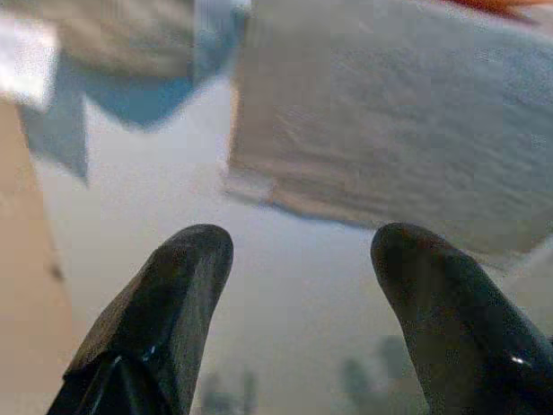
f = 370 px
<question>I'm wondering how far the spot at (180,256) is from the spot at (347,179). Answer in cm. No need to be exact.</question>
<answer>~26 cm</answer>
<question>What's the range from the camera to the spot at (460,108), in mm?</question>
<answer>~259 mm</answer>
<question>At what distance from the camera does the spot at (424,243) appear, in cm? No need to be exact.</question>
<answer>~8 cm</answer>
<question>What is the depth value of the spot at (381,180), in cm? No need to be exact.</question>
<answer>~31 cm</answer>
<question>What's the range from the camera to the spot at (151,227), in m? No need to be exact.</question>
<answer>~0.41 m</answer>
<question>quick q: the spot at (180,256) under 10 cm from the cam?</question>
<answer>yes</answer>
